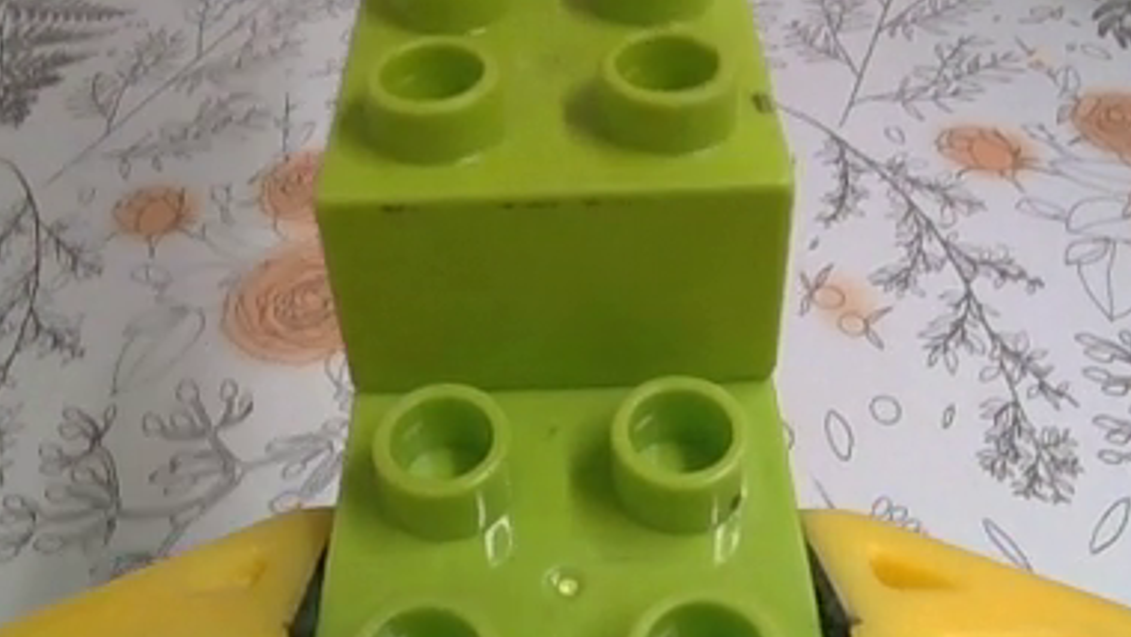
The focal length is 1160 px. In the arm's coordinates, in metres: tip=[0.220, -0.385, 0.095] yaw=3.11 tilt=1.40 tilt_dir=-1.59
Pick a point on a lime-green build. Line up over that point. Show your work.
Lime-green build: at (561, 334)
Where the gripper would land: (571, 578)
Offset right in the image ≈ 0.001 m
Offset up in the image ≈ 0.003 m
Image right, in the arm's axes = (cos(yaw), sin(yaw)) = (cos(3.11), sin(3.11)) = (-1.000, 0.032)
Image up, in the arm's axes = (-sin(yaw), cos(yaw)) = (-0.032, -1.000)
Move = offset right · image right + offset up · image up = 0.001 · (-1.000, 0.032) + 0.003 · (-0.032, -1.000) = (-0.001, -0.003) m
Goal = tip + move = (0.220, -0.385) + (-0.001, -0.003) = (0.219, -0.388) m
Distance to move = √((-0.001)² + (-0.003)²) = 0.003 m
Already lined up (within 0.02 m)? 0.003 < 0.02, so yes
